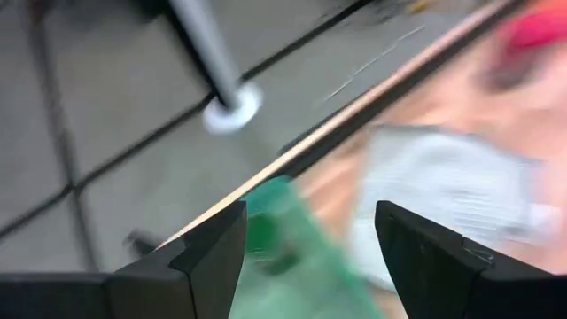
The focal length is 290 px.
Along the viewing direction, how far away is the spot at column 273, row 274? 34.1 centimetres
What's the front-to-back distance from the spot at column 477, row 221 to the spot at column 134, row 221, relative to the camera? 108.1 centimetres
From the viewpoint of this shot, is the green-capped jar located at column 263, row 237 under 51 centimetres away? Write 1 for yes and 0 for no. 1
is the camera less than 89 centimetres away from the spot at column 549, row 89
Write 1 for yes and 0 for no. 1
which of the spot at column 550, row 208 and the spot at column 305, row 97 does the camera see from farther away the spot at column 305, row 97
